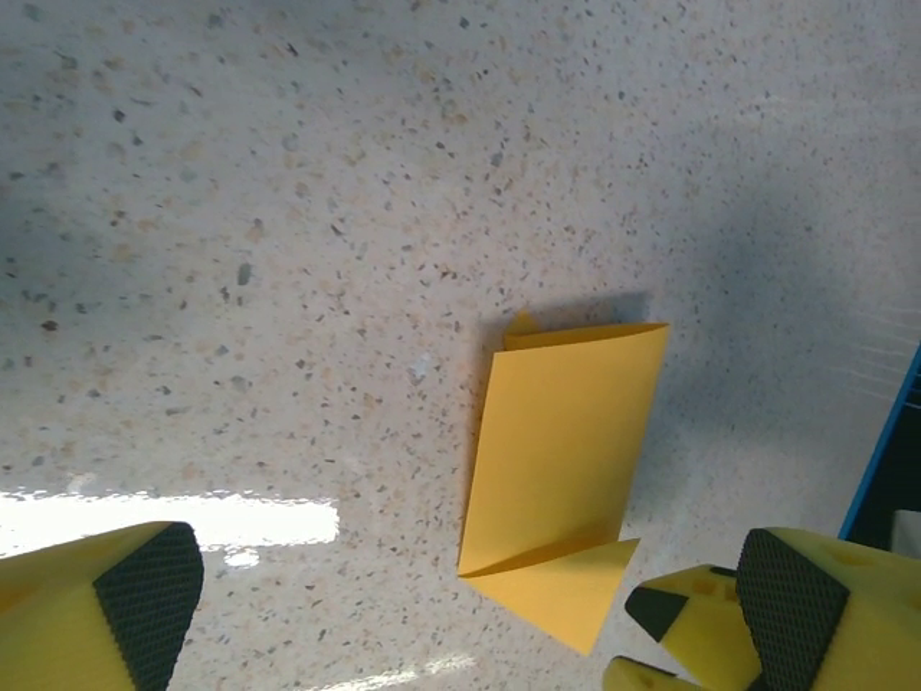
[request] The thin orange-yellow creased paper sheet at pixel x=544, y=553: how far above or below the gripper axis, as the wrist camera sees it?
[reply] 12.0cm down
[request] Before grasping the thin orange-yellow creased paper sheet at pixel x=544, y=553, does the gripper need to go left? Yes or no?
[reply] no
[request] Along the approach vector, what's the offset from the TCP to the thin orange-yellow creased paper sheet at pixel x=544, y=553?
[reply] around 11.0cm
